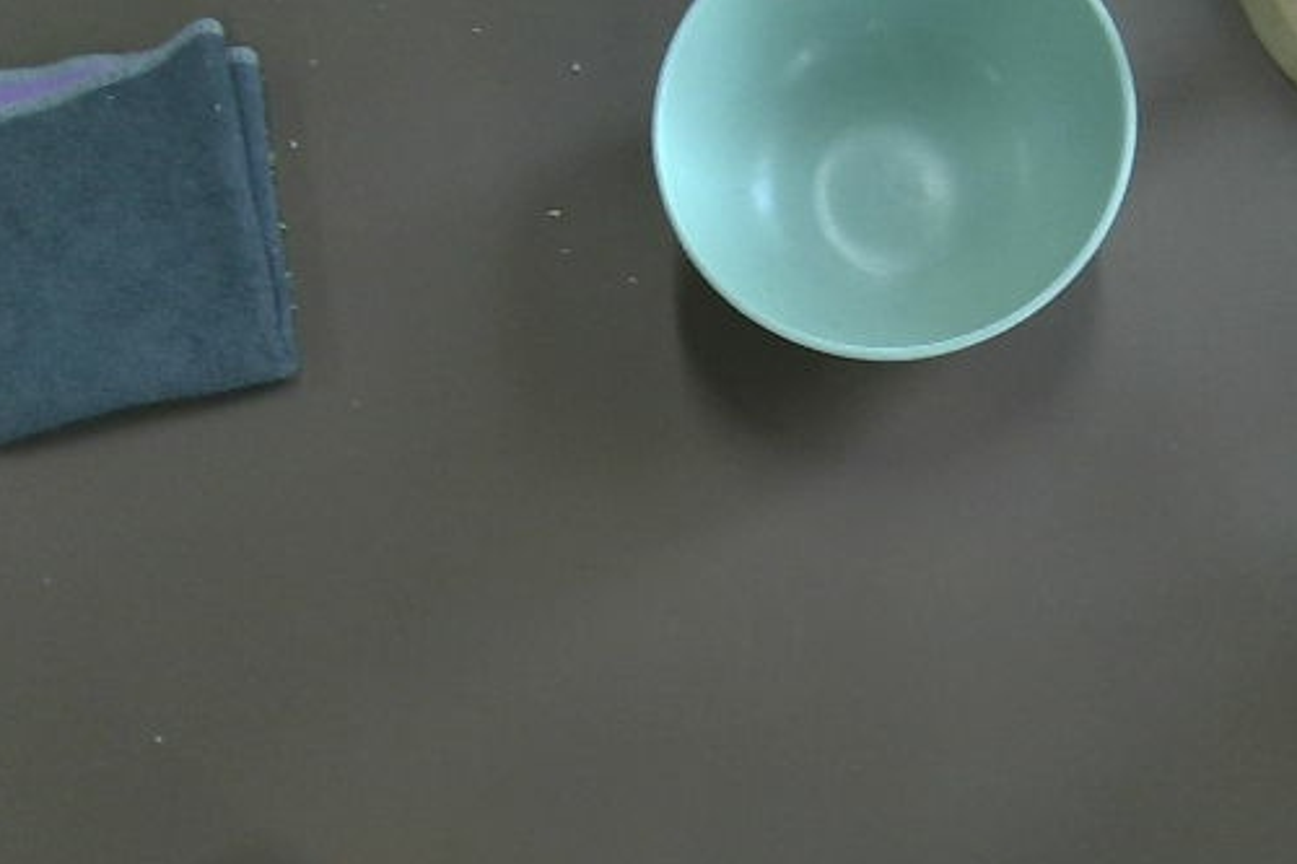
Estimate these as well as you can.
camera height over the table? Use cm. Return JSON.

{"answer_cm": 38.1}

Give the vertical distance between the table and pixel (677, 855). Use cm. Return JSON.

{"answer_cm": 0.0}

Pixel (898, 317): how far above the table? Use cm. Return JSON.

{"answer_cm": 1.7}

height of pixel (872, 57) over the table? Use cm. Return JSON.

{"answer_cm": 1.6}

